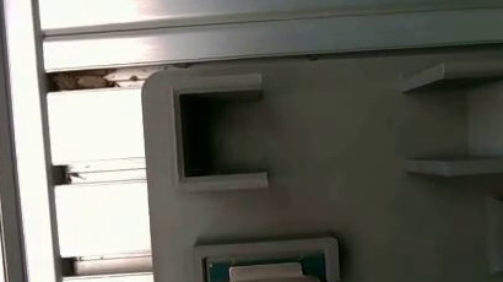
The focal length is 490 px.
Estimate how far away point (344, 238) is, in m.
0.203
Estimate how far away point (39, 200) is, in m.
0.208
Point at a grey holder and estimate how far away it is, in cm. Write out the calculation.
Pixel: (498, 102)
Opposite edges: (468, 63), (473, 174)
Span in the image = √((473 - 468)² + (174 - 63)²) = 111 px
Actual span ≈ 3.8 cm
Distance from the camera = focal length × actual span / span in the image = 490 × 3.8 / 111 = 16.8 cm
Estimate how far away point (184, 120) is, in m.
0.172
